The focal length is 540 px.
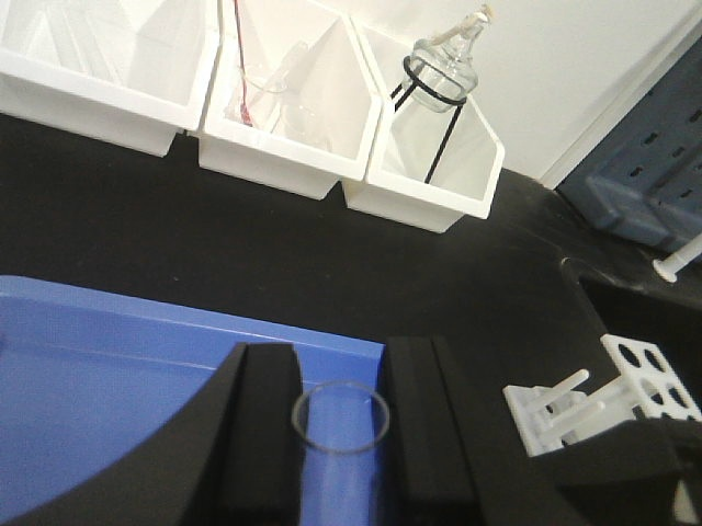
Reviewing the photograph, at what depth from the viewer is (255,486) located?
0.250 ft

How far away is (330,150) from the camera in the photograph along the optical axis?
546 millimetres

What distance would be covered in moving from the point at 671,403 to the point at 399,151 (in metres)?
0.40

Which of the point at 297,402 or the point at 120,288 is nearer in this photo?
the point at 297,402

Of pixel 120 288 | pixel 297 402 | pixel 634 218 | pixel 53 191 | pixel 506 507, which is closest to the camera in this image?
pixel 506 507

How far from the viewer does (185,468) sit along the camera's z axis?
2.83 inches

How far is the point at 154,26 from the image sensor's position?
571 mm

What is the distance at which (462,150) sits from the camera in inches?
24.14

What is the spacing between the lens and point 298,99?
0.64 meters

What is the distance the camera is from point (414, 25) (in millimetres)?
656

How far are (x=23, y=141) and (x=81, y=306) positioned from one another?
0.18 metres

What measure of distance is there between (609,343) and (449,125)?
291 mm

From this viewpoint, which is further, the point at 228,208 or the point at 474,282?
the point at 474,282

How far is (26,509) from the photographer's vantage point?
26.2 cm

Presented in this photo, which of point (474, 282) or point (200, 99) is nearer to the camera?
point (200, 99)

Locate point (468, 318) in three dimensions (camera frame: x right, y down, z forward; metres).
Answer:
(0.126, 0.078, 0.541)

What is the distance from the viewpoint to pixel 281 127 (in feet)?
1.97

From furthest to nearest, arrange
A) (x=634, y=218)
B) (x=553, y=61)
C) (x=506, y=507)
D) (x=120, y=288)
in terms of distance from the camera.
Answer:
(x=634, y=218), (x=553, y=61), (x=120, y=288), (x=506, y=507)

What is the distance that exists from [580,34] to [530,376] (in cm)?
45.4

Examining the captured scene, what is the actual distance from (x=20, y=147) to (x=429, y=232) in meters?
0.40

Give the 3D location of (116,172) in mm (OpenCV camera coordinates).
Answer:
(-183, -55, 441)

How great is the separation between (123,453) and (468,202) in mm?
401

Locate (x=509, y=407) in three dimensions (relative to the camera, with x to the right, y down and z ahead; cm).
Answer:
(14.7, 14.7, 47.9)
